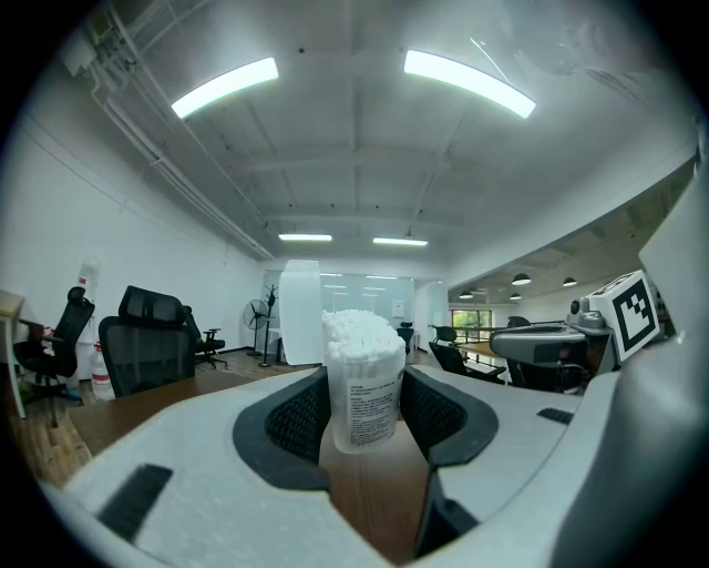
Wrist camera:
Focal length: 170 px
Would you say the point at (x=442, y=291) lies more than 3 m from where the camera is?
Yes
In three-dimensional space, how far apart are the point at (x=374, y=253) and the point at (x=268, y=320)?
3.17 m
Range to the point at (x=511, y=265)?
2.44 m
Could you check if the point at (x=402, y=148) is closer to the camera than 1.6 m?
No
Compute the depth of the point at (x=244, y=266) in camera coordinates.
3.73 m
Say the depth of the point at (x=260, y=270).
4.39 m
